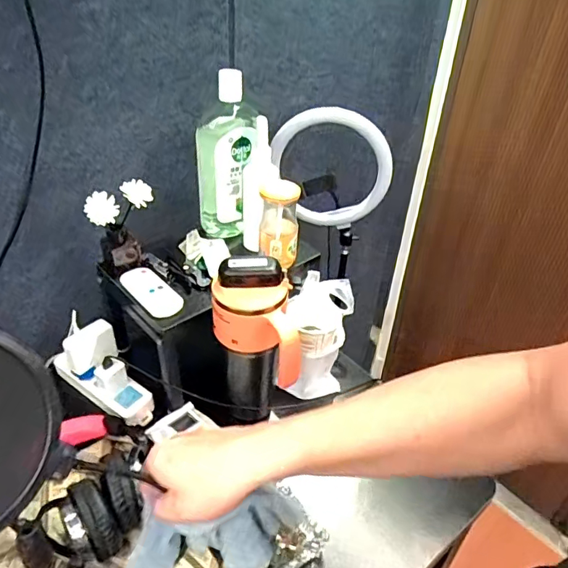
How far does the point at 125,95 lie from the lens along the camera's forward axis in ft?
2.478

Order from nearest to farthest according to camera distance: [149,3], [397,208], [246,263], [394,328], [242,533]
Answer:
1. [242,533]
2. [246,263]
3. [149,3]
4. [397,208]
5. [394,328]

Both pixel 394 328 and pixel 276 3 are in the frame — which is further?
pixel 394 328

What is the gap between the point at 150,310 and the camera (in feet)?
2.244

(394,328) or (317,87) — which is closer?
(317,87)

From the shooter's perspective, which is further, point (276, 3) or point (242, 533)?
point (276, 3)

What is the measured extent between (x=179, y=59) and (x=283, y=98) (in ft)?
0.874

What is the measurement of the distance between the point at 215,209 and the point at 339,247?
371 mm

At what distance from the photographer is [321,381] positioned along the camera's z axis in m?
0.824

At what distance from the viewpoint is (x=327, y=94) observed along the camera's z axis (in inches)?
41.91

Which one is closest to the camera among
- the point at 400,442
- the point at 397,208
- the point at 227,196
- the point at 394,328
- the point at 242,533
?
the point at 400,442

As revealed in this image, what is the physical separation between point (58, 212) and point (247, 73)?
418 millimetres

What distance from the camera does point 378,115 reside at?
129.5 centimetres

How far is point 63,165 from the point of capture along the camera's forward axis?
748mm

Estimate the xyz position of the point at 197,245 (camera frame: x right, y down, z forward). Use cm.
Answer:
(-13.8, -6.2, 78.6)

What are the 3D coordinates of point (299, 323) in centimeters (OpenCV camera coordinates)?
(2.6, 6.7, 84.4)

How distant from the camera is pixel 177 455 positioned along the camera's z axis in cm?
40.0

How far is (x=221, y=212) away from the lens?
82.7 cm

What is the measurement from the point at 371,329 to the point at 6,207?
134.5cm

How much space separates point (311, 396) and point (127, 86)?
56.8 centimetres

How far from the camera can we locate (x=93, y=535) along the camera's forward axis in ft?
1.784

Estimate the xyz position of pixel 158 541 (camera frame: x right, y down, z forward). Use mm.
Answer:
(-110, 227, 433)

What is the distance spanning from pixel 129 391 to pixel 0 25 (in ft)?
1.687
